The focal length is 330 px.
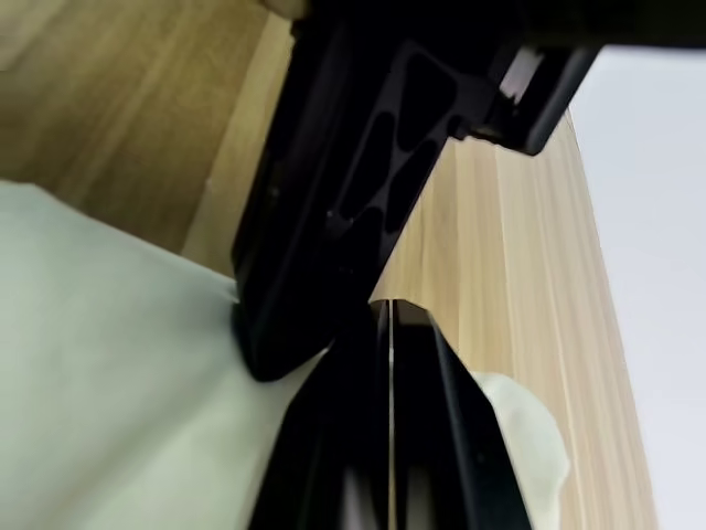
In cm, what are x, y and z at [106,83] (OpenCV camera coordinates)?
(-7.7, -6.2, 10.2)

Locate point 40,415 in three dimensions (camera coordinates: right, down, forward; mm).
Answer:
(-70, 29, 73)

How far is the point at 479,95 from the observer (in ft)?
0.237

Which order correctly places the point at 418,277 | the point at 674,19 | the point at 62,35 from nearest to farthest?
1. the point at 674,19
2. the point at 62,35
3. the point at 418,277

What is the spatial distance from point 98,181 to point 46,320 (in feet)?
0.135

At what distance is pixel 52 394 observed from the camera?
0.075 m

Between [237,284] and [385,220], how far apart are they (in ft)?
0.127

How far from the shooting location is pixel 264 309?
77mm

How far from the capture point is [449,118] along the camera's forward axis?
0.070 metres

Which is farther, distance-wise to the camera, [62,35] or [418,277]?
[418,277]

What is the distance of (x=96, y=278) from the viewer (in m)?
0.085

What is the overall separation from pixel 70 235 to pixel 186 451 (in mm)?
62

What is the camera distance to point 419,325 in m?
0.073

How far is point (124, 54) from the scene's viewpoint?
10.7cm

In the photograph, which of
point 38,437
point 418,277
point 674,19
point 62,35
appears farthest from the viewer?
point 418,277

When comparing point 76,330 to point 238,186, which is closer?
point 76,330

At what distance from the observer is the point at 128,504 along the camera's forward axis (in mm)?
76

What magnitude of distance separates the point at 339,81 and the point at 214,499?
4.03 inches

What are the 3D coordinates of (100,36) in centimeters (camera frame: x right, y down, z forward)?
(-8.1, -7.8, 10.4)

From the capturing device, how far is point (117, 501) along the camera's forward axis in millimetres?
75

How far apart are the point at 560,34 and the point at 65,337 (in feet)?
0.402

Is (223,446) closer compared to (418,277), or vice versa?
(223,446)
